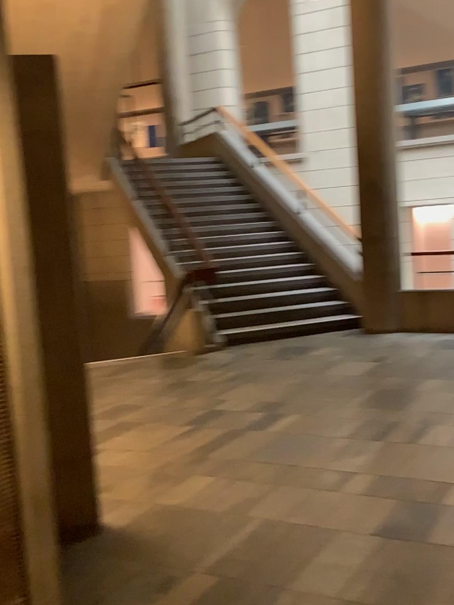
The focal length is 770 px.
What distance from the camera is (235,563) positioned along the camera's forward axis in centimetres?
330

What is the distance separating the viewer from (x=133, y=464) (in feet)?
15.5

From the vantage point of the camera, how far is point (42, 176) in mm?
3482

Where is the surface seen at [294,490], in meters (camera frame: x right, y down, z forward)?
(0.36, 0.99, 4.10)

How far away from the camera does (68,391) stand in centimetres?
371

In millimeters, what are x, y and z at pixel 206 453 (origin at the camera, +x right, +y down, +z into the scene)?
(-125, 943, 4842)

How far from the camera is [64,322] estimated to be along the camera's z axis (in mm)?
3675

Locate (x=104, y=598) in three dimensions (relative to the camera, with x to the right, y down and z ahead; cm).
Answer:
(-48, 116, 306)

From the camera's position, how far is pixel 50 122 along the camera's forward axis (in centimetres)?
358

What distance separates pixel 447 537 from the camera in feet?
11.1

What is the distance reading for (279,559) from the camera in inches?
130

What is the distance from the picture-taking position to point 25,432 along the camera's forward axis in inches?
97.5
